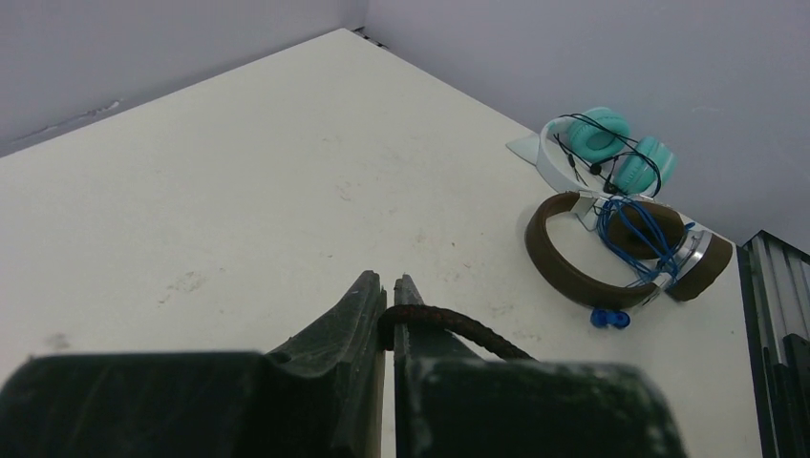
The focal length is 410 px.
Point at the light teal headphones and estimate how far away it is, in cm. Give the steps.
Position in the image: (597, 131)
Opposite edges: (570, 124), (662, 185)
Size in pixels = √((662 - 570)² + (185 - 124)²) = 110 px
Physical size ≈ 15.4 cm
Distance from the camera = focal length · physical size / size in pixels = 410 · 15.4 / 110 = 57.4 cm
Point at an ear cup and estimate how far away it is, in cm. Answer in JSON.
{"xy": [633, 178], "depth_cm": 55.7}
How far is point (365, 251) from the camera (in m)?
0.399
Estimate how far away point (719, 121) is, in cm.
57.6
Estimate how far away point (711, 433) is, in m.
0.370
